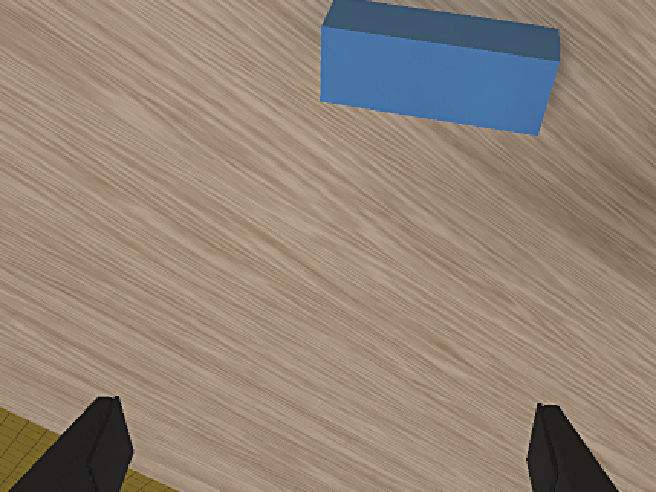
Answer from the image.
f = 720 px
Which lies at a shorter distance from the camera: the block located at (438,64) or the spot at (66,220)? Answer in a sentence. When the block located at (438,64) and the spot at (66,220) are compared by distance to the camera, the closer is the block located at (438,64).
Which has the lower depth value, the spot at (185,115) or the spot at (259,274)? Answer in a sentence. Between the spot at (185,115) and the spot at (259,274), the one more in the foreground is the spot at (185,115).
What depth would a depth sensor at the camera report for the spot at (271,262)? Answer in a sentence. The scene depth at the spot at (271,262) is 45.5 cm.
What's the distance between the block located at (438,64) and the spot at (168,433)? Answer in a sentence. The real-world distance between the block located at (438,64) and the spot at (168,433) is approximately 45.8 cm.
What's nearer the camera in this picture, the spot at (133,349) or the spot at (292,147)? Answer in a sentence. From the camera's viewpoint, the closer of the spot at (133,349) and the spot at (292,147) is the spot at (292,147).
